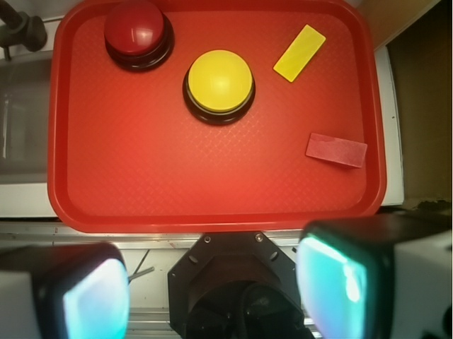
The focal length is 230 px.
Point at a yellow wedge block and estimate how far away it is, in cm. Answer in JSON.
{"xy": [299, 54], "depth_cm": 28.6}
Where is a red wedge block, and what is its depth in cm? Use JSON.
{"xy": [335, 150], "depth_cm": 28.0}
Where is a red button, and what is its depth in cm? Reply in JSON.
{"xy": [135, 27], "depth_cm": 26.7}
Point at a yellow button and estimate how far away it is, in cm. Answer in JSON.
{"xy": [220, 80], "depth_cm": 25.8}
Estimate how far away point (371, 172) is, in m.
0.289
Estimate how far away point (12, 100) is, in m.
0.296
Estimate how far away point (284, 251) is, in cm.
29.0
